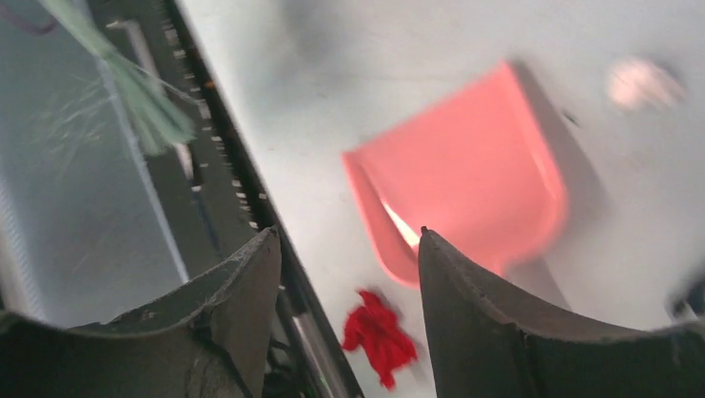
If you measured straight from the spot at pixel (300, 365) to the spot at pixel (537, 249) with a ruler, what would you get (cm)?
23.8 cm
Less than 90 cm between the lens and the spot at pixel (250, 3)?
Yes
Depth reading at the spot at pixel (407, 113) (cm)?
32.0 cm
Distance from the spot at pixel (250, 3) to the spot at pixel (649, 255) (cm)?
38.7 cm
